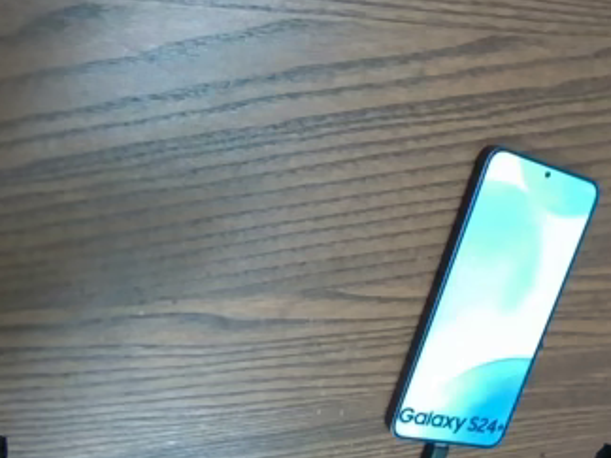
Please, the length of the phone? Write numbers in words.
Answer:
Fifteen centimetres
